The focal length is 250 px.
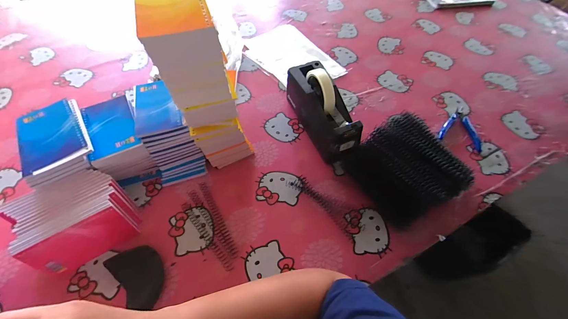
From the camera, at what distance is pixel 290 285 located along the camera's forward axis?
0.30 metres

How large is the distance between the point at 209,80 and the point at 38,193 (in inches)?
12.60

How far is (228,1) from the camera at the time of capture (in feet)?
2.75

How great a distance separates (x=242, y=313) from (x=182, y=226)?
23.5 cm

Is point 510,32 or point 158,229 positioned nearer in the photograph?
point 158,229

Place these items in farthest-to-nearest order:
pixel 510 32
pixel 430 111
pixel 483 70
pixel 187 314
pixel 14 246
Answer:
pixel 510 32
pixel 483 70
pixel 430 111
pixel 14 246
pixel 187 314

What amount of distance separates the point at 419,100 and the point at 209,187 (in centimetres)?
52.2

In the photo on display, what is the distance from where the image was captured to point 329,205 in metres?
0.46

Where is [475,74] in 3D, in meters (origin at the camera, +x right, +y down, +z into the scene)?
(0.500, -0.224, 0.656)

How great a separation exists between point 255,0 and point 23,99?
0.70m

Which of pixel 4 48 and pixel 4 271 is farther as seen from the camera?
pixel 4 48

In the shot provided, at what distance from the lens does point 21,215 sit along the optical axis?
372 mm

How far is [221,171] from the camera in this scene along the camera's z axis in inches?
19.56

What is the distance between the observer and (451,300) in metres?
1.17

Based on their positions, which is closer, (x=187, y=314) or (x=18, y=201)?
(x=187, y=314)

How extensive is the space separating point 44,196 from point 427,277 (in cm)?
136.3

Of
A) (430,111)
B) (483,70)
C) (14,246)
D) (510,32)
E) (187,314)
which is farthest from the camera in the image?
(510,32)

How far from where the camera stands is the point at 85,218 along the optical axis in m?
0.37

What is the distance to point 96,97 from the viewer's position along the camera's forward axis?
59.6 centimetres

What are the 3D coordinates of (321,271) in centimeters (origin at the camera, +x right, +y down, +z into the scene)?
(5.0, 15.0, 33.4)

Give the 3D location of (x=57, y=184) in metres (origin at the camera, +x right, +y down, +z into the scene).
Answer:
(-0.355, 0.039, 0.393)

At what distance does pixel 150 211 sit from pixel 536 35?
45.38 inches

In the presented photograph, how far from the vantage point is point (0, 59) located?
0.66 metres
